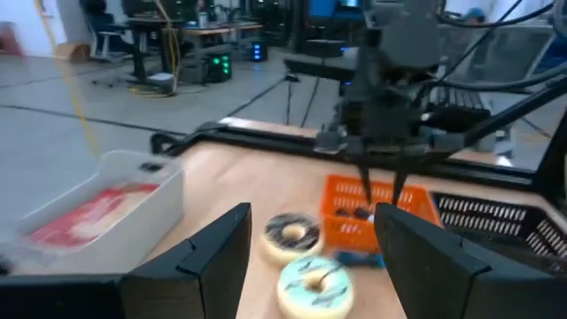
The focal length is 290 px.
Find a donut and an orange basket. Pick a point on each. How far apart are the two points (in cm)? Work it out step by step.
Donut: pixel (315, 291), depth: about 30.7 cm
Orange basket: pixel (349, 231), depth: about 37.2 cm
Offset in the image plane: about 7.0 cm
Depth offset = 37.2 - 30.7 = 6.5 cm
Straight-line distance = sqrt(offset in the image plane^2 + depth offset^2) = sqrt(7.0^2 + 6.5^2) = 9.6 cm
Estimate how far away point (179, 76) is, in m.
4.517
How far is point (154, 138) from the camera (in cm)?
62.8
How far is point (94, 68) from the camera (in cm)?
484.3
